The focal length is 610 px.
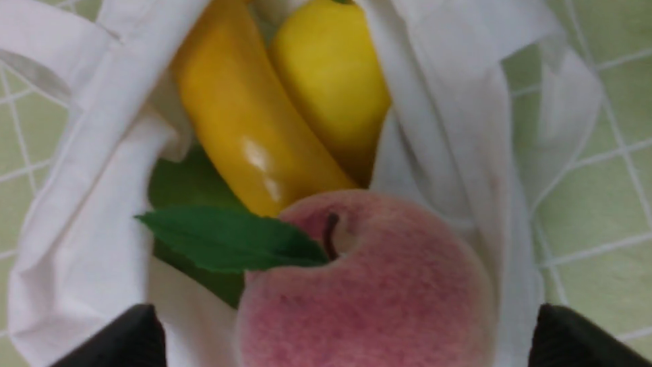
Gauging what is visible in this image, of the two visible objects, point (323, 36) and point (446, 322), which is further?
point (323, 36)

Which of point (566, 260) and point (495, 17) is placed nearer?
point (495, 17)

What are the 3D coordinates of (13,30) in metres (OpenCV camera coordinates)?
(-0.113, -0.055, 0.226)

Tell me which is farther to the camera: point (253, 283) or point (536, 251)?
point (536, 251)

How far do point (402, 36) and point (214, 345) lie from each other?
125 millimetres

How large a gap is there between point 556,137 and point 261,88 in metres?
0.131

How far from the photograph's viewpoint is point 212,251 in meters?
0.177

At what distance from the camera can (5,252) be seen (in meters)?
0.326

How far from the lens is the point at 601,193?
277 mm

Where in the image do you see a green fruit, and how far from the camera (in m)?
[187,184], 0.228 m

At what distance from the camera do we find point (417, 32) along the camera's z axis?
0.202 meters

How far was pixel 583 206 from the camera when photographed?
0.911 ft

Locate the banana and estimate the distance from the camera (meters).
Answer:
[245,131], 0.212 meters

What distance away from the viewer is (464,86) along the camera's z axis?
19.9cm

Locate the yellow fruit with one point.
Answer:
(333, 75)

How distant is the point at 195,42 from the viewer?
213mm

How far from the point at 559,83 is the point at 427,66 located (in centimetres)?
7.2

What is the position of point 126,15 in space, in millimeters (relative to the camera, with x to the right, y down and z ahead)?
(-68, -57, 210)

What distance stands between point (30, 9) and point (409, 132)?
0.473ft

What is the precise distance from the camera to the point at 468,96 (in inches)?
7.85
